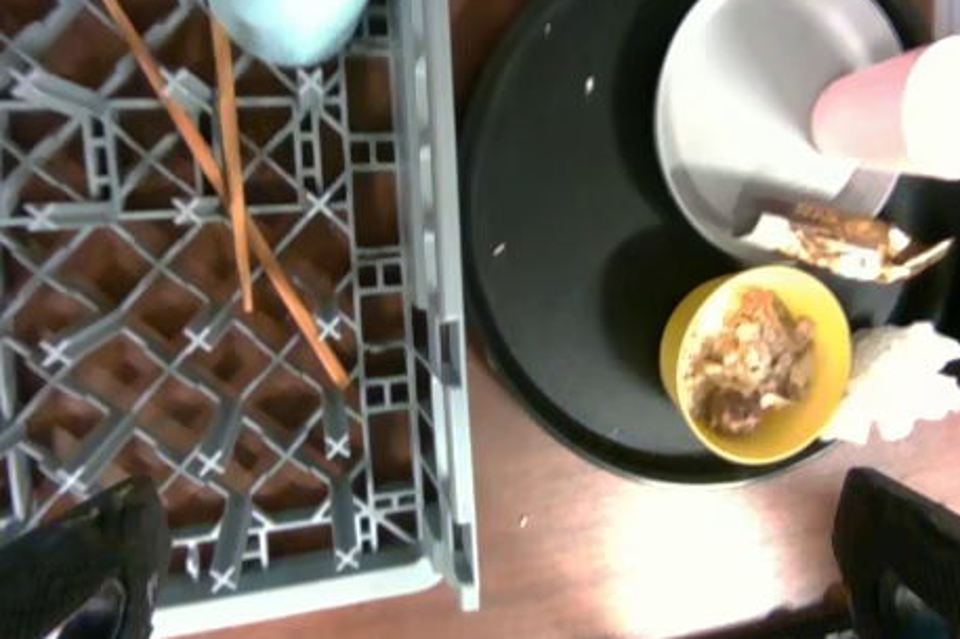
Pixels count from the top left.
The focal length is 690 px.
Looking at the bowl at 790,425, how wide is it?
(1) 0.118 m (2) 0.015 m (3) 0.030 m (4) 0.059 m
1
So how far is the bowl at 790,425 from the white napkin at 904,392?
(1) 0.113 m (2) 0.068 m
2
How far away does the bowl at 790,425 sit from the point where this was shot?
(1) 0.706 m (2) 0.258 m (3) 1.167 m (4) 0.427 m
4
